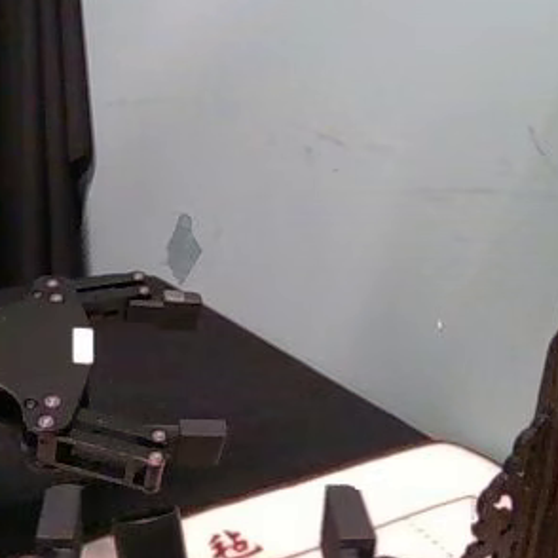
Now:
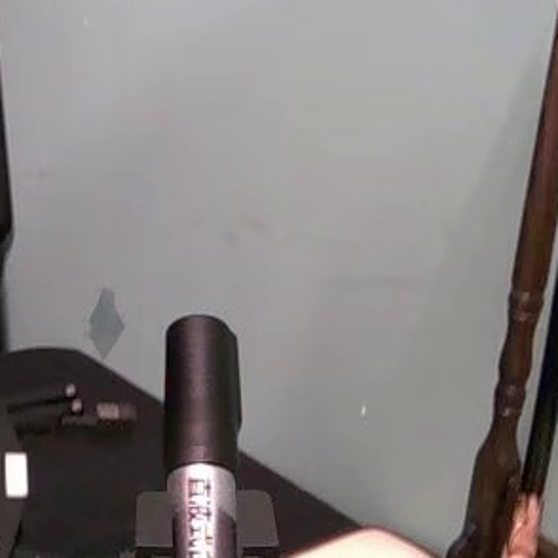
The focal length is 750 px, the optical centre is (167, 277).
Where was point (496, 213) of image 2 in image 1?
out of view
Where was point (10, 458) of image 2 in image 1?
[78, 331]
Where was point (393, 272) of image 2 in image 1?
[474, 180]
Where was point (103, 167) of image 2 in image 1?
[181, 92]
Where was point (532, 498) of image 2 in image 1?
out of view
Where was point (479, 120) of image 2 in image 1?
out of view
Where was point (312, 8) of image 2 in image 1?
out of view
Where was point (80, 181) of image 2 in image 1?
[159, 107]
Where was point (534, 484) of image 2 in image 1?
out of view
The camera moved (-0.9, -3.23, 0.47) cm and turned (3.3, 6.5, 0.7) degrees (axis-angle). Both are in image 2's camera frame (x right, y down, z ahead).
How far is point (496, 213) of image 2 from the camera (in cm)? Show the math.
Same point in image 1: out of view, so can't triangulate
Depth: about 42.6 cm
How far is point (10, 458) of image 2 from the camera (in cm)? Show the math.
Same point in image 1: (78, 331)
Lens distortion: small
With the camera's turn undone = (78, 331) rotated by (-3.3, -6.5, -0.7) degrees = (-10, 378)
Parallax in y = 378 - 458 = -80 px
Pixels from centre = 378 - 277 = 101 px
Depth = (focal length * move down - pixels from centre * move ahead) / parallax = (750 * (-3.23) - 101 * 0.47) / (-80) = (-2422.5 - 47.47) / (-80) = -2469.97 / (-80) = 30.9 cm
